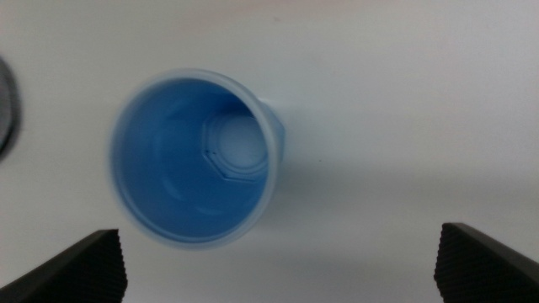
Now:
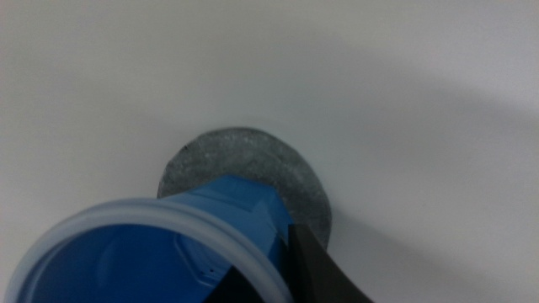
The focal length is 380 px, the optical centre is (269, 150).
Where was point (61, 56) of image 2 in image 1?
out of view
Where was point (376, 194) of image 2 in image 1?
[38, 31]
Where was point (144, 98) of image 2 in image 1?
out of view
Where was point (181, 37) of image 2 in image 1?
out of view
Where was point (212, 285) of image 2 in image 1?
on the gripper
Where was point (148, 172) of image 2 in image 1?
out of view
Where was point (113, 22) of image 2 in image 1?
out of view
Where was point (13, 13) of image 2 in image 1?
out of view
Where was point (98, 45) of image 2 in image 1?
out of view
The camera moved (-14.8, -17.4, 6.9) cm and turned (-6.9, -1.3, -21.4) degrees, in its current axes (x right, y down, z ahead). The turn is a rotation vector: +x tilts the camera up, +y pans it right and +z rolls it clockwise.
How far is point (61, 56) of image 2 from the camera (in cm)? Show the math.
Same point in image 1: out of view, so can't triangulate
Depth by eye ~ 20.0 cm
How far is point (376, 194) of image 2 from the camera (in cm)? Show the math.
Same point in image 1: (38, 31)
Lens distortion: small
Corrected for the turn = (38, 31) rotated by (6.9, 1.3, 21.4) degrees = (107, -99)
Parallax in y = -99 - 194 = -293 px
Pixels from centre = -99 - 150 = -249 px
Depth = (focal length * move down - pixels from centre * move ahead) / parallax = (380 * (-17.4) - (-249) * 6.9) / (-293) = (-6612 - (-1718.1)) / (-293) = -4893.9 / (-293) = 16.7 cm
